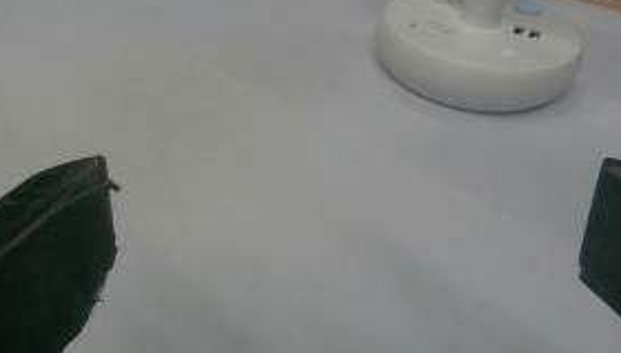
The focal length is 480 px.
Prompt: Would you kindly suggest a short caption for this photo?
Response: Round white device base between gripper fingers

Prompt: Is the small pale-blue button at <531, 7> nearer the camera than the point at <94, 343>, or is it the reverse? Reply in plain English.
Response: The closer one is the point at <94, 343>.

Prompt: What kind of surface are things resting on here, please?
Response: They are on a plain, pale grey-white surface.

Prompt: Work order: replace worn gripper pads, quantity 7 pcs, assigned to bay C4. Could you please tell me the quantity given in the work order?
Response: 7 pcs

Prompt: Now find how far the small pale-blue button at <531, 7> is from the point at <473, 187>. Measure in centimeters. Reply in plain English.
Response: approx 15.2 centimeters

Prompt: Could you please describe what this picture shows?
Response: A round white base with a short stem, a pale-blue button and small dark ports sits on a pale surface, with dark gripper fingers at the left and right edges.

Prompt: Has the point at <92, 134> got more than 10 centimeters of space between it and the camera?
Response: yep

